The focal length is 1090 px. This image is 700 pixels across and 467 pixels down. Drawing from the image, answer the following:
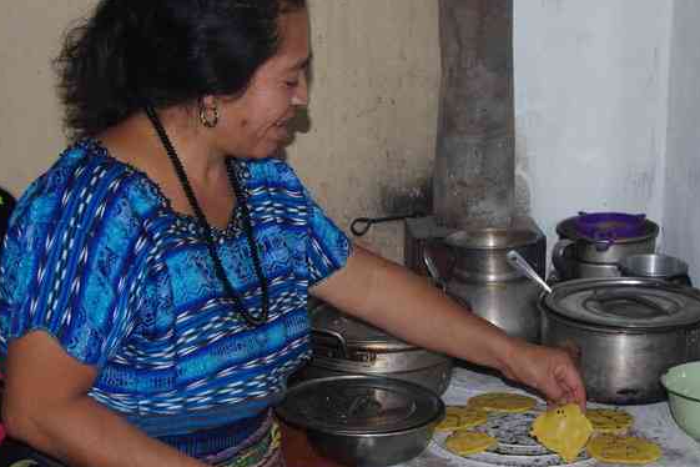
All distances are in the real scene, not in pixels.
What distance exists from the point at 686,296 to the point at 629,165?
3.57ft

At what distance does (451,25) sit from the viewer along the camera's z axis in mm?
4114

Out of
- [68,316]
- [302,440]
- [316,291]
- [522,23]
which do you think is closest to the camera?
[68,316]

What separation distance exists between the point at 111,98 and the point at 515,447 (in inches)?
61.7

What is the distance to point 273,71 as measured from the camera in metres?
2.06

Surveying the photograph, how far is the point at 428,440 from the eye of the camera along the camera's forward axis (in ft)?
9.80

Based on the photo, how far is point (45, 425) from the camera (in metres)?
1.91

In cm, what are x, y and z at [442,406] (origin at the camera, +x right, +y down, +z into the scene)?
(26, 48, 299)

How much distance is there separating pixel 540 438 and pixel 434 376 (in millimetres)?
397

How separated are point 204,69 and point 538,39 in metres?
2.48

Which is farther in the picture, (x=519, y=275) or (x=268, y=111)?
(x=519, y=275)

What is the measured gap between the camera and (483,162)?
4.12 meters

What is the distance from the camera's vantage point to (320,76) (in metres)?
4.33

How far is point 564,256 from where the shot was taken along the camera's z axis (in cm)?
403

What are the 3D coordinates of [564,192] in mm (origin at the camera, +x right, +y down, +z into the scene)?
(869, -164, 4397)

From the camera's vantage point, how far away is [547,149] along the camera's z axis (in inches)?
171

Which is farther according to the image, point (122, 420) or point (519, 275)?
point (519, 275)

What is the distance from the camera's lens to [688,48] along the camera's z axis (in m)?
4.00

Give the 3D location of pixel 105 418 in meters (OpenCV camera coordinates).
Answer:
(-0.43, 0.33, 1.93)

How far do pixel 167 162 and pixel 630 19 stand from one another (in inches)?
104

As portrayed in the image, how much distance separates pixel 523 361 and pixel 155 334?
101cm

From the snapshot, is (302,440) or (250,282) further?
(302,440)

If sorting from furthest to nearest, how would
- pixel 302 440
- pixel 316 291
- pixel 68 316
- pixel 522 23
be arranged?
pixel 522 23
pixel 302 440
pixel 316 291
pixel 68 316
